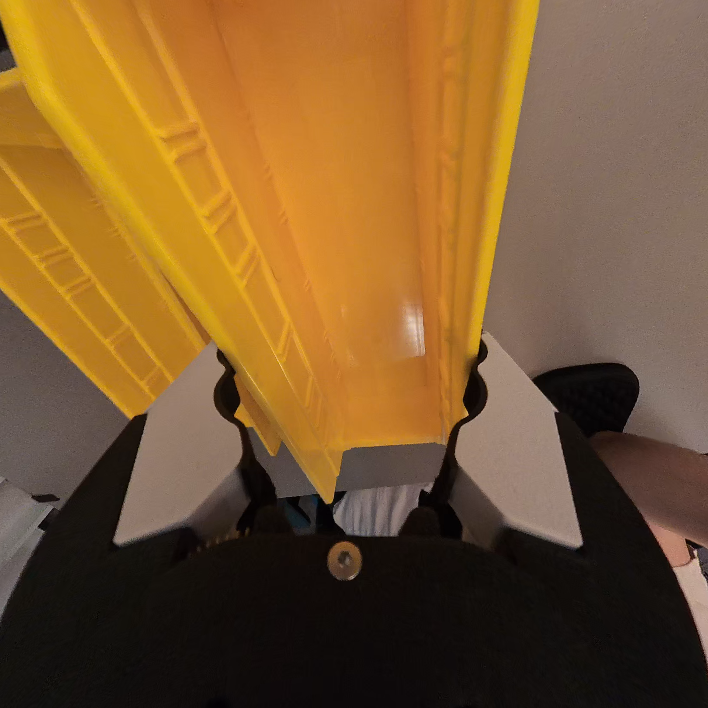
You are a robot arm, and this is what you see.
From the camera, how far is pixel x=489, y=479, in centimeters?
6.7 cm
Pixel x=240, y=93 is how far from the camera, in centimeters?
14.8 cm
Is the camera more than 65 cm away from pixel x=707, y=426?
no
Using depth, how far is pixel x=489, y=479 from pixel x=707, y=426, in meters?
0.543 m
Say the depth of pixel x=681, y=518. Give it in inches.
10.1 in
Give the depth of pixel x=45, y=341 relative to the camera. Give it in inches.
13.2 in
